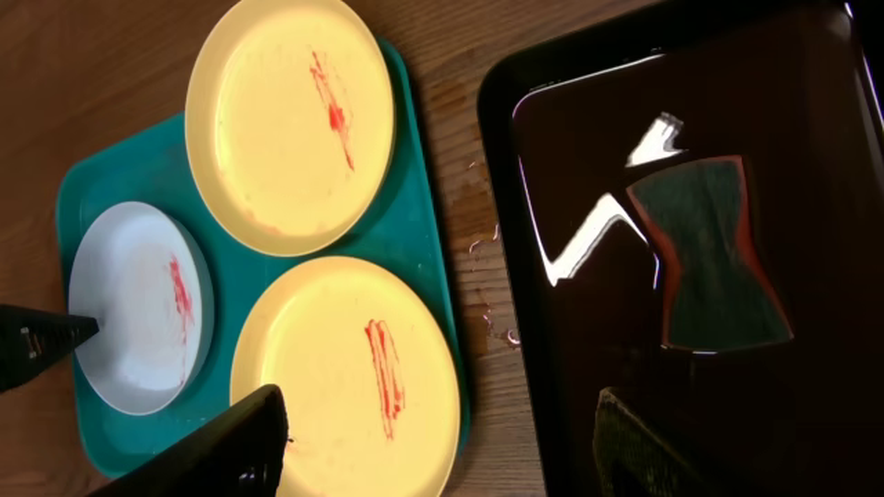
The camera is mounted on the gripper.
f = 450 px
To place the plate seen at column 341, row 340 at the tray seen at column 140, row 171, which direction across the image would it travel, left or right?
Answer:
left
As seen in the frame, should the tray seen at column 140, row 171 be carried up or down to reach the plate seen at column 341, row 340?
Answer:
down
